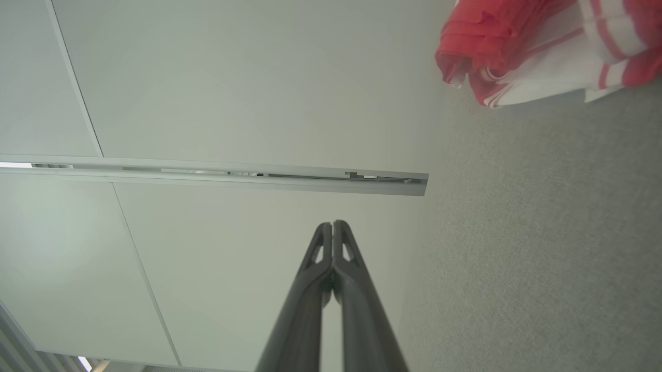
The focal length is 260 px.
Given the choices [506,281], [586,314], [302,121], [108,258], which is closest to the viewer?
[586,314]

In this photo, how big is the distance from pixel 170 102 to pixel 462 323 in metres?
0.700

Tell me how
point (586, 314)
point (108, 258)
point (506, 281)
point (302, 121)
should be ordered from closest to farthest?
point (586, 314), point (506, 281), point (302, 121), point (108, 258)

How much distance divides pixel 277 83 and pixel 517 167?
0.496m

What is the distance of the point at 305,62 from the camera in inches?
21.60

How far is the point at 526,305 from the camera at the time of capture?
189mm

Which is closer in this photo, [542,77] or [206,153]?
[542,77]

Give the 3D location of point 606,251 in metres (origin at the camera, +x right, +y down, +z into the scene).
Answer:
(0.154, 0.039, 0.135)

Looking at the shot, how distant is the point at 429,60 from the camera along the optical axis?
1.765 ft

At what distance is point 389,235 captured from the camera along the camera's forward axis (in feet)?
2.367

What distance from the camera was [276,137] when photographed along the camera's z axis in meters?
0.619

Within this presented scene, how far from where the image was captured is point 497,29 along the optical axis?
5.80 inches

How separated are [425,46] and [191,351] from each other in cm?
129.5

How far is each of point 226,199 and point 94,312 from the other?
77.0cm

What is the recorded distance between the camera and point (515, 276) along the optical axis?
202 millimetres

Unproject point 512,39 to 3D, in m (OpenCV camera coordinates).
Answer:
(0.108, -0.085, 0.147)

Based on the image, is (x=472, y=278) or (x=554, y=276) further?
(x=472, y=278)

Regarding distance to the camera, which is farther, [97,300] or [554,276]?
[97,300]

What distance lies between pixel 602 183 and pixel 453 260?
7.66 inches

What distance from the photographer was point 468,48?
0.547ft

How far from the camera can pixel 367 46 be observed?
20.93 inches

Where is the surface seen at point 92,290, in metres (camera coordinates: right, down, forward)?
(-0.832, 0.376, 0.861)

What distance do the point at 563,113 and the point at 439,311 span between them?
0.922ft
